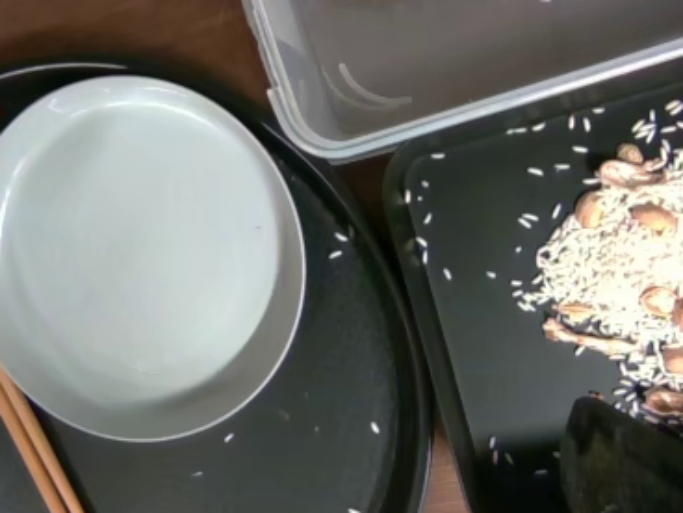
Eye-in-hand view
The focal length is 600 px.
How far do the fingertips need to slide left or right to match up with the rectangular tray at pixel 511,380 in millimetres?
right by 114 millimeters
Could you work out how far sideways the hand needs to shift to line up with the grey-white plate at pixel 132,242 in millimetres?
left by 77 millimeters
Estimate how much forward motion is left before the fingertips draw even with the rectangular tray at pixel 511,380. Measure in millimetres.
about 158 millimeters
What's the forward offset of the grey-white plate from the fingertips along the tool axis in millimetres?
about 212 millimeters
